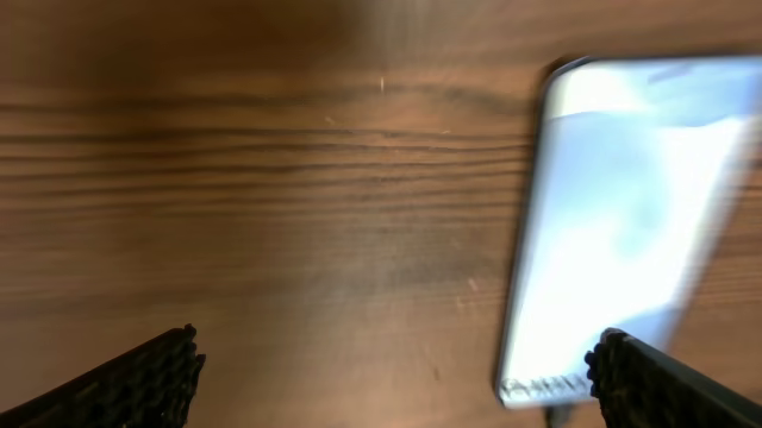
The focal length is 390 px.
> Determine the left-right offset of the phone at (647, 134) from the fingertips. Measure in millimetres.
107 millimetres right
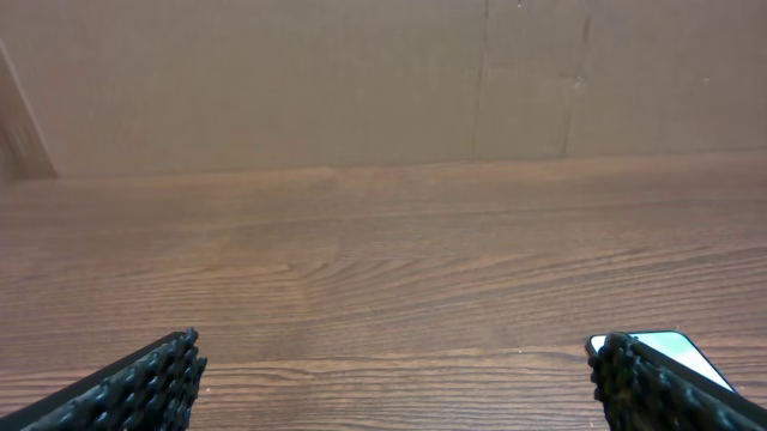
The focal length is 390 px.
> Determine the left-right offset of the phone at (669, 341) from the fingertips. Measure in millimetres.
217 millimetres right
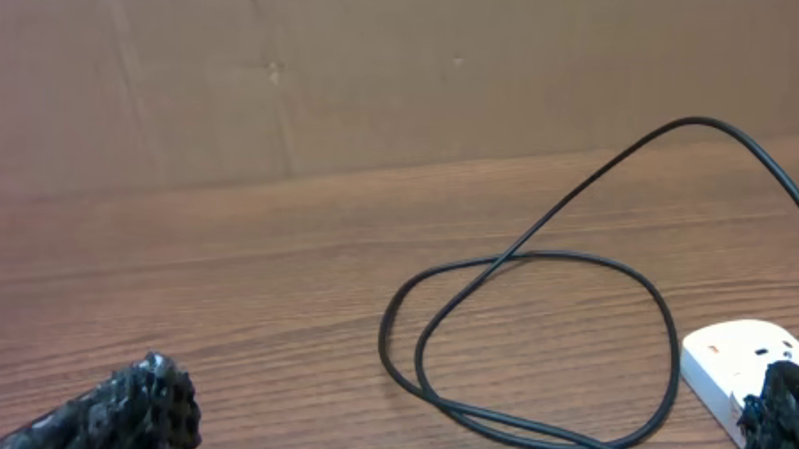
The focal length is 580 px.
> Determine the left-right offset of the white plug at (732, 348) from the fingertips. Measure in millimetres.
138 millimetres right
